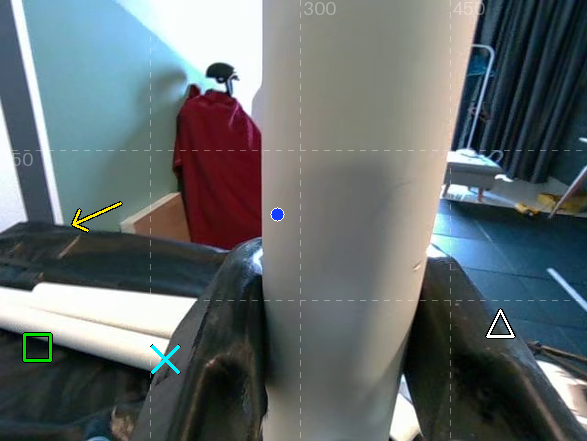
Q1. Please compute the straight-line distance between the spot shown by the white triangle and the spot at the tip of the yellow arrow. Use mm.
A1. 1067 millimeters.

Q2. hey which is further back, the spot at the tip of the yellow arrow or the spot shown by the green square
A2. The spot at the tip of the yellow arrow.

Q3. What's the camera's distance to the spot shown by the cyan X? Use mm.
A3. 62 millimeters.

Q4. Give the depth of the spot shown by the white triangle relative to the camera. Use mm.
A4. 61 millimeters.

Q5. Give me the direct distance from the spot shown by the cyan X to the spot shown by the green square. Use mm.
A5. 475 millimeters.

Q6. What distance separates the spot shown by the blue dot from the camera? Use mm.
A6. 63 millimeters.

